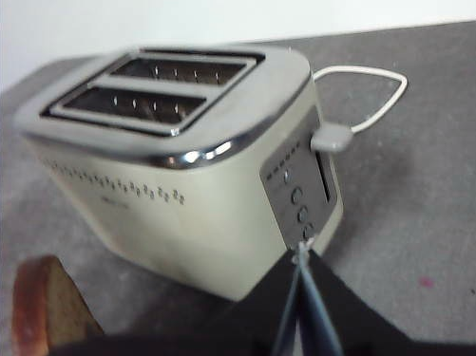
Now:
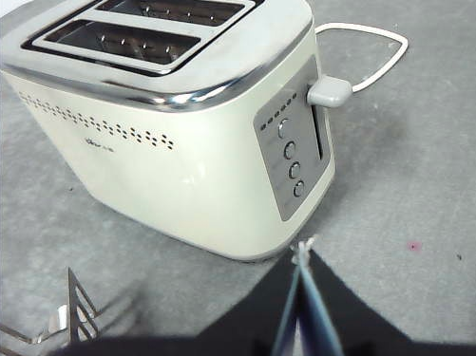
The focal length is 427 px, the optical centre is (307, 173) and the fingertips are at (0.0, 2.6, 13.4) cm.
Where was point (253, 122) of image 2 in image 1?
[259, 173]
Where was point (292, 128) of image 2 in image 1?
[297, 175]
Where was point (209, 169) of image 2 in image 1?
[218, 220]
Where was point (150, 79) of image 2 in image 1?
[160, 140]
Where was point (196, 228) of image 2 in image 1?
[208, 276]
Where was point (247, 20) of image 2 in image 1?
[249, 78]
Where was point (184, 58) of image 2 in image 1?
[192, 118]
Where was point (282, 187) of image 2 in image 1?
[291, 232]
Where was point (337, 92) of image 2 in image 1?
[338, 138]
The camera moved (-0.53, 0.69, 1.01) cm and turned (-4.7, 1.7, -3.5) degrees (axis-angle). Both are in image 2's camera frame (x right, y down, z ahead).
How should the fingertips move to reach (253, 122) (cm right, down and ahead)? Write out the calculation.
Match in image 1: (259, 173)
Lens distortion: small
With the camera's turn undone = (259, 173) rotated by (4.7, -1.7, 3.5) degrees = (247, 134)
Parallax in y = 134 - 122 = 12 px
Pixels from centre = 134 - 173 = -39 px
Depth = (focal length * move down - pixels from centre * move ahead) / parallax = (427 * 0.69 - (-39) * 1.01) / 12 = (294.63 - (-39.39)) / 12 = 334.02 / 12 = 27.8 cm
Right of the camera = (x - centre x) * depth / focal length = (253 - 307) * 27.8 / 427 = -3.5 cm
Down from the camera = (y - centre y) * depth / focal length = (122 - 173) * 27.8 / 427 = -3.3 cm
From the fingertips = (right, down, depth) - fingertips = (-3.5, -3.3, 27.8) - (0.0, 2.6, 13.4) = (-3.5, -5.9, 14.4) cm
Between the fingers? no
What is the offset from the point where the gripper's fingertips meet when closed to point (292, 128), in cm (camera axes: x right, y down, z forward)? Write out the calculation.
Match in image 1: (297, 175)
Lens distortion: small
With the camera's turn undone = (297, 175) rotated by (4.7, -1.7, 3.5) degrees = (285, 139)
Parallax in y = 139 - 128 = 11 px
Pixels from centre = 139 - 173 = -34 px
Depth = (focal length * move down - pixels from centre * move ahead) / parallax = (427 * 0.69 - (-34) * 1.01) / 11 = (294.63 - (-34.34)) / 11 = 328.97 / 11 = 29.9 cm
Right of the camera = (x - centre x) * depth / focal length = (292 - 307) * 29.9 / 427 = -1.1 cm
Down from the camera = (y - centre y) * depth / focal length = (128 - 173) * 29.9 / 427 = -3.2 cm
From the fingertips = (right, down, depth) - fingertips = (-1.1, -3.2, 29.9) - (0.0, 2.6, 13.4) = (-1.1, -5.8, 16.5) cm
Between the fingers? no
